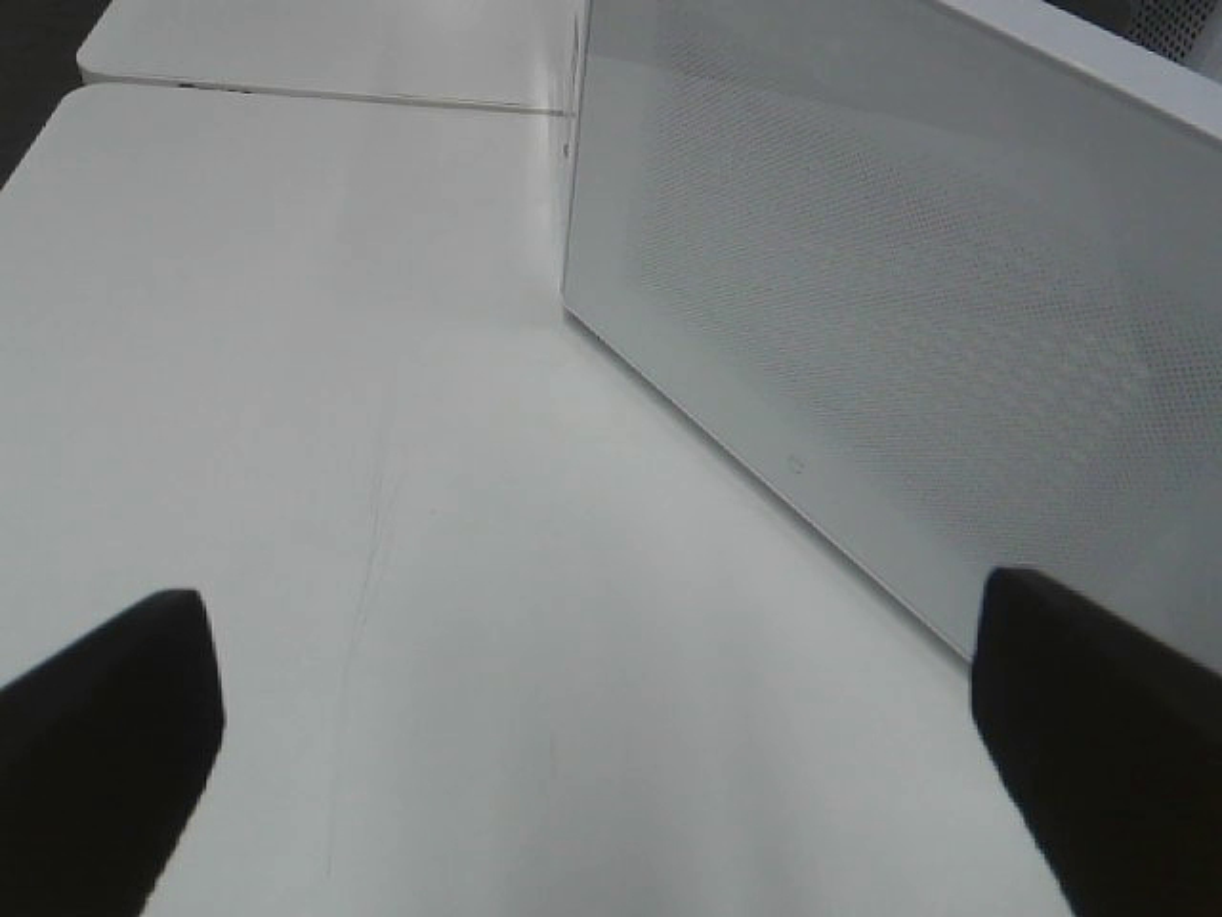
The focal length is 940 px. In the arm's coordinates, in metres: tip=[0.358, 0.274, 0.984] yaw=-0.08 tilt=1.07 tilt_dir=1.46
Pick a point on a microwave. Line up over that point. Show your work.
Microwave: at (898, 285)
Spot straight below the gripper: below the picture
Error right in the picture: about 0.118 m
Error up in the picture: about 0.211 m
Picture right, in the arm's axes = (cos(yaw), sin(yaw)) = (cos(-0.08), sin(-0.08)) = (0.997, -0.080)
Picture up, in the arm's axes = (-sin(yaw), cos(yaw)) = (0.080, 0.997)
Move = error right * picture right + error up * picture up = 0.118 * (0.997, -0.080) + 0.211 * (0.080, 0.997) = (0.135, 0.201) m
New position = tip + move = (0.358, 0.274) + (0.135, 0.201) = (0.493, 0.475) m
Length of the move = sqrt(0.135^2 + 0.201^2) = 0.242 m
Lined up before moving (within 0.02 m)? 0.242 >= 0.02, so no
